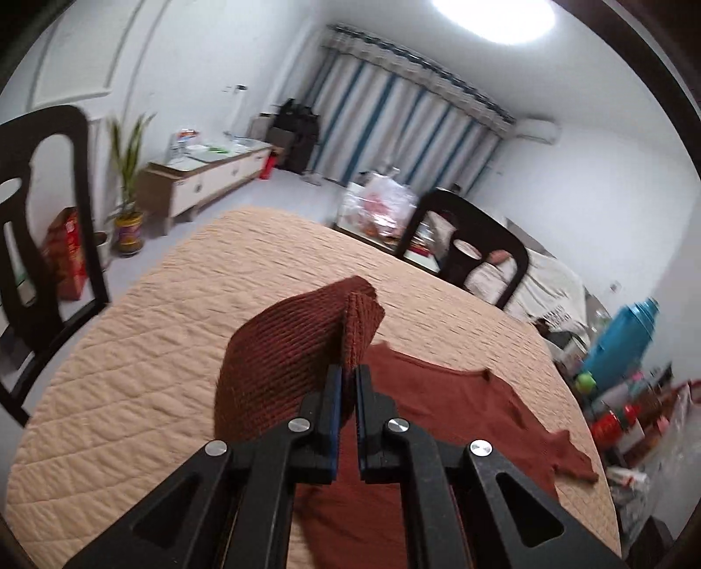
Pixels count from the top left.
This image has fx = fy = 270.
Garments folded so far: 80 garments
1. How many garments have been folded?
So far, 80 garments have been folded.
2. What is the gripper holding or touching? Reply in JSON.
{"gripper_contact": "reddish-brown garment"}
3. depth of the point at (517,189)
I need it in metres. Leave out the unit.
2.81
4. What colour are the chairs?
black or very dark brown
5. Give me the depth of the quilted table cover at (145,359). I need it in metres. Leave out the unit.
0.17
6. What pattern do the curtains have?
The curtains have vertical stripes.
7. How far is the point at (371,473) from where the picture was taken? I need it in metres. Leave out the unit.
0.06
